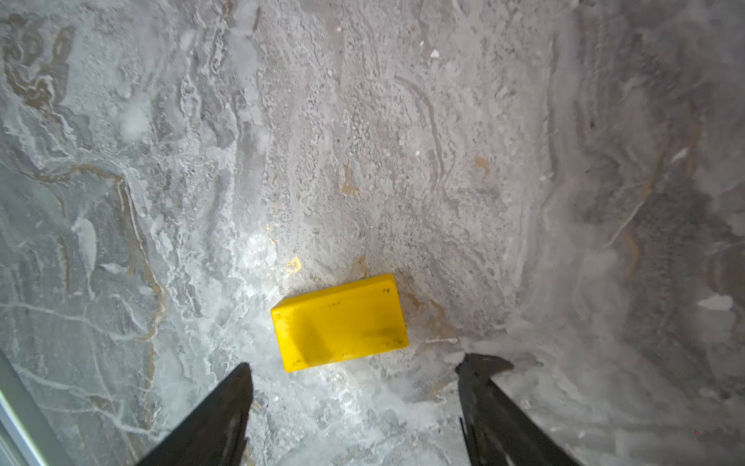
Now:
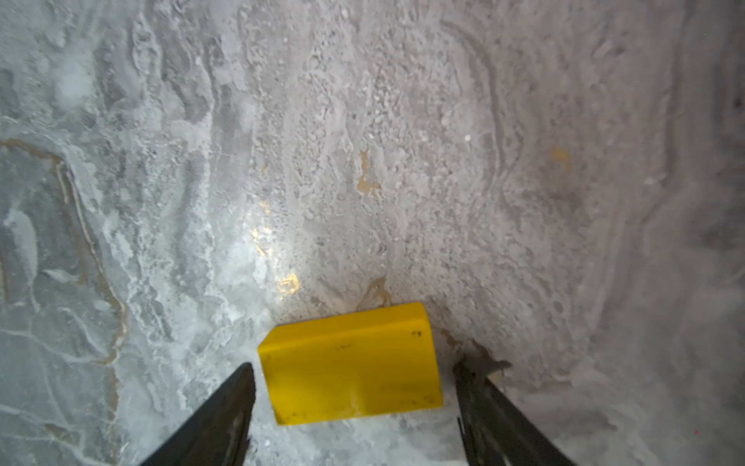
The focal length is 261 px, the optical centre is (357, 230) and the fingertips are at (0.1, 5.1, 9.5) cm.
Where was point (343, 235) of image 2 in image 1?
[333, 226]
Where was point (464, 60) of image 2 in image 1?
[411, 101]
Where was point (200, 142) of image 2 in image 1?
[228, 162]
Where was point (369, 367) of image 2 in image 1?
[353, 319]
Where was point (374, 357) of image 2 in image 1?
[357, 311]
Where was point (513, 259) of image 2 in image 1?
[456, 238]
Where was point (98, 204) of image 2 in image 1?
[147, 211]
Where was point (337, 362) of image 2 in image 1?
[330, 316]
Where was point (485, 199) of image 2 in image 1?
[433, 195]
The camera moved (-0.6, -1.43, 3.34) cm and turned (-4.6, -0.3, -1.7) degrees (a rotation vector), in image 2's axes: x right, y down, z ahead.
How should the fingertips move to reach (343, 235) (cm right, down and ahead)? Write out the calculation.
In image 1: (333, 226)
Lens distortion: small
Without the rotation = (333, 226) rotated by (4.6, 0.3, 1.7) degrees = (335, 204)
Disparity in y = 204 − 235 = -31 px
Pixels from centre = 204 − 230 = -26 px
Depth = (focal length × move down − pixels from centre × move ahead) / disparity = (261 × (-1.43) − (-26) × 3.34) / (-31) = (-373.23 − (-86.84)) / (-31) = -286.39 / (-31) = 9.2 cm
Right of the camera = (x − centre x) × depth / focal length = (343 − 357) × 9.2 / 261 = -0.5 cm
Down from the camera = (y − centre y) × depth / focal length = (235 − 230) × 9.2 / 261 = 0.2 cm
Offset = (right, down, depth) − fingertips = (-0.5, 0.2, 9.2) − (0.1, 5.1, 9.5) = (-0.6, -4.9, -0.3) cm
Between the fingers? no
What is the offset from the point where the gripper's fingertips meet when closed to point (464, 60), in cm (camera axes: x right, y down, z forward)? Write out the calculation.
In image 1: (411, 101)
Lens distortion: small
Without the rotation = (411, 101) rotated by (4.6, 0.3, 1.7) degrees = (419, 75)
Disparity in x = 419 − 464 = -45 px
Pixels from centre = 419 − 357 = 62 px
Depth = (focal length × move right − pixels from centre × move ahead) / disparity = (261 × (-0.6) − 62 × 3.34) / (-45) = (-156.6 − 207.08) / (-45) = -363.68 / (-45) = 8.1 cm
Right of the camera ≈ 3.3 cm
Down from the camera ≈ -4.9 cm
Offset = (right, down, depth) − fingertips = (3.3, -4.9, 8.1) − (0.1, 5.1, 9.5) = (3.2, -10.0, -1.4) cm
Between the fingers? no
